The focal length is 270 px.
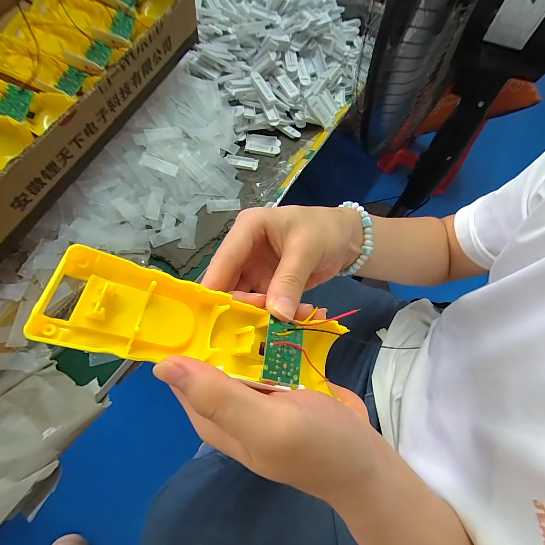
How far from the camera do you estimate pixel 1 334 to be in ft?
0.930

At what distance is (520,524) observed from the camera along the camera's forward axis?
0.188 metres

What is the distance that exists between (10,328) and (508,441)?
1.559ft

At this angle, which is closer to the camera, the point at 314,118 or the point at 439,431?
the point at 439,431

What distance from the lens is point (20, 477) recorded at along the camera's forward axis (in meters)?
0.248

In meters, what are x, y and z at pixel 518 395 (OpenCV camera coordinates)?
(0.197, 0.099, 0.218)

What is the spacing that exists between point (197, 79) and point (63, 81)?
179 millimetres

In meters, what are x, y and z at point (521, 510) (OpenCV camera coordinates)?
(0.175, 0.167, 0.191)

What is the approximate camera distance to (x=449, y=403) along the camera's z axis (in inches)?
11.08

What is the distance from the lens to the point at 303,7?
472 millimetres

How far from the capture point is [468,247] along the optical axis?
0.974 feet

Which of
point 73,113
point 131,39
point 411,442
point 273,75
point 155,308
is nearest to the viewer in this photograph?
point 155,308

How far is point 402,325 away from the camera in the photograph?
0.417 meters

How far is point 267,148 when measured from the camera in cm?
45.0

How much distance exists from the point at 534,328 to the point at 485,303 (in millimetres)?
46

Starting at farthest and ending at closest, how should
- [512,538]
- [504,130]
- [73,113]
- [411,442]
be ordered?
[504,130]
[411,442]
[73,113]
[512,538]

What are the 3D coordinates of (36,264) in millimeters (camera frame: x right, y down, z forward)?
(-264, -9, 303)

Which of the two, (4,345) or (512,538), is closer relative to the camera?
(512,538)

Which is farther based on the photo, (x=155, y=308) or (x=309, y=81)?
(x=309, y=81)

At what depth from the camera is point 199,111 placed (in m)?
0.417

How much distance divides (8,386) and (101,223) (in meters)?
0.194

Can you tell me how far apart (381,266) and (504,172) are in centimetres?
142.6

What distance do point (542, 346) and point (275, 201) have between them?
29.3 cm
